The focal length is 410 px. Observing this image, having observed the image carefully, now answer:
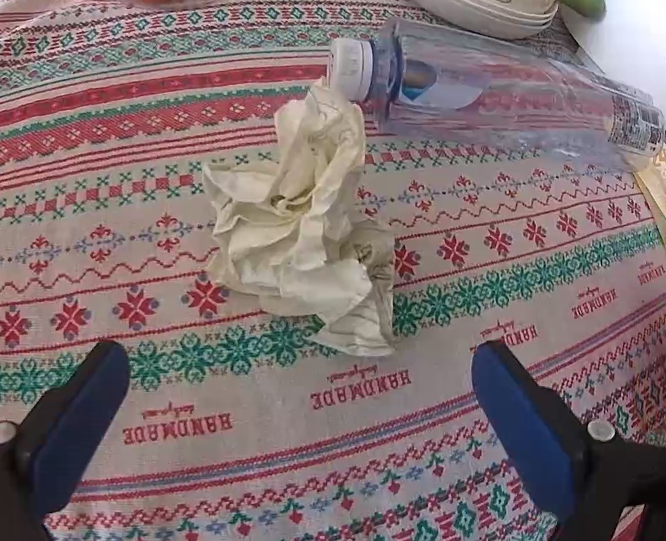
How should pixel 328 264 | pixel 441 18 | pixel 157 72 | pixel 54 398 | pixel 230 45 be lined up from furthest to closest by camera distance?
pixel 441 18
pixel 230 45
pixel 157 72
pixel 328 264
pixel 54 398

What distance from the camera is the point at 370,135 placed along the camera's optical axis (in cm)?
20.7

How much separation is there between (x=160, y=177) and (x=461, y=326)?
5.84 inches

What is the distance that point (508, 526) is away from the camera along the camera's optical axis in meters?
0.138

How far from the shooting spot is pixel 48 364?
127mm

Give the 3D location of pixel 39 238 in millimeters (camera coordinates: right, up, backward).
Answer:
(-126, 11, -144)

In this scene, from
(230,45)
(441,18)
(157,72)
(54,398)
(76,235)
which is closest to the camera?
(54,398)

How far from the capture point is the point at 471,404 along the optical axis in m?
0.158

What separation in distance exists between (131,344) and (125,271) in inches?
1.20

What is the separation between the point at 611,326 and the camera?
18.9cm

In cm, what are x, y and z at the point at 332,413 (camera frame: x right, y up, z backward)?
(0.0, -5.3, -14.6)

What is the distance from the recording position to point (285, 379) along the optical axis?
0.148m

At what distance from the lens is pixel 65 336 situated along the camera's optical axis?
133mm

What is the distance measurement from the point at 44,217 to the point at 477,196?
21.2 cm

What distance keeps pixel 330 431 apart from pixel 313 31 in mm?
234

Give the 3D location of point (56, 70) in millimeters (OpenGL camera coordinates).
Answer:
(-163, 116, -182)

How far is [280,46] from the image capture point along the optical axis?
223 mm

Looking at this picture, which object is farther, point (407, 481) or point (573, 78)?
point (573, 78)

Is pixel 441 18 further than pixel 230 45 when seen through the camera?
Yes

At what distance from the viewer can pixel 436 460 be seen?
0.478ft

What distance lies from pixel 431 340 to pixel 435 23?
248mm

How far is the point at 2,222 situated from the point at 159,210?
7.9cm

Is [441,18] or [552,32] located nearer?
[441,18]
